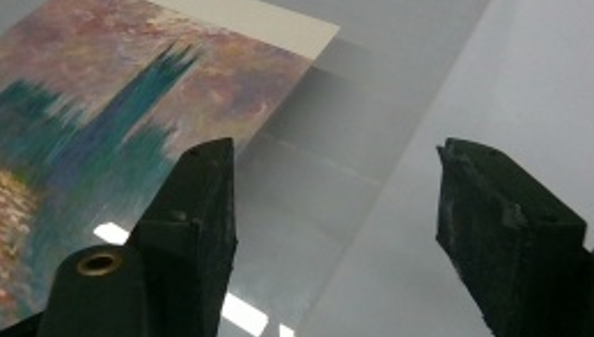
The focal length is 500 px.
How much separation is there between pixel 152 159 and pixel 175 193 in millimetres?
93

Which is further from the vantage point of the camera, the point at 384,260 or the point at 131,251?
the point at 384,260

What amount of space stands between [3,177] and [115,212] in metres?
0.045

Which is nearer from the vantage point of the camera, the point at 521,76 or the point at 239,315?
the point at 239,315

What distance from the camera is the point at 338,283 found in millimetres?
176

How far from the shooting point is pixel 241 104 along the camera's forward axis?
179mm

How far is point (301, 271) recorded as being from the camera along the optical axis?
180 millimetres

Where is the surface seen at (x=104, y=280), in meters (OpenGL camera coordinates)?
(-0.025, -0.014, -0.065)

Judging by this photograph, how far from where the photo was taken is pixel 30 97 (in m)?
0.190

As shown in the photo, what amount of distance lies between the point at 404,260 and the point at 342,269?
22 millimetres

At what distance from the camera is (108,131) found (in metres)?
0.176

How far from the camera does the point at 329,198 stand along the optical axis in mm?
191

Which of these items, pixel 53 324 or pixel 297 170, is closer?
pixel 53 324

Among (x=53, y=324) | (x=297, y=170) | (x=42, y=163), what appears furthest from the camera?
(x=297, y=170)

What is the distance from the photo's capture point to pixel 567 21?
211 mm

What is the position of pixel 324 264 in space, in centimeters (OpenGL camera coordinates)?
(1.0, -3.4, -18.0)

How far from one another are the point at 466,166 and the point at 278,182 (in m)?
0.117

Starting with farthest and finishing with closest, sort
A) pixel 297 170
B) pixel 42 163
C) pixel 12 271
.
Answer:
pixel 297 170
pixel 42 163
pixel 12 271

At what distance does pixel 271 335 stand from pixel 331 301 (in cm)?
2.3

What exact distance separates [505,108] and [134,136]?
0.142m

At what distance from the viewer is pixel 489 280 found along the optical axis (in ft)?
0.265

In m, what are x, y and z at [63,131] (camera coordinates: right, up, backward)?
(-0.084, 0.013, -0.178)

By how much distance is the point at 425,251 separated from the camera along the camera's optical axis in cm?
17.6
